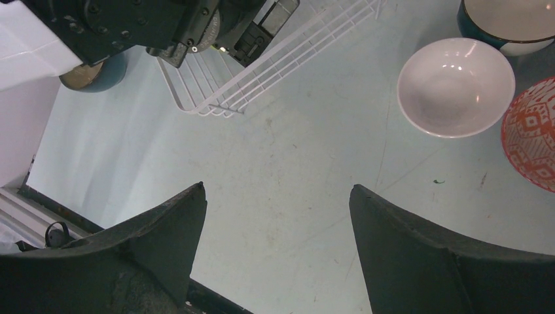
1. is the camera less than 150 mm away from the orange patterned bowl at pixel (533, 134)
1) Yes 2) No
2) No
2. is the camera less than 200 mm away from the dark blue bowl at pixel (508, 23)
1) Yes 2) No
2) No
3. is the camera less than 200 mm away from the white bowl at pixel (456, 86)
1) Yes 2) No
2) No
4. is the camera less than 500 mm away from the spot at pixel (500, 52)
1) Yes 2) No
1) Yes
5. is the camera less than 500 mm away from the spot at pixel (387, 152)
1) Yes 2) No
1) Yes
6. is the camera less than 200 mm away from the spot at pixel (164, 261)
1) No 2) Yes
2) Yes
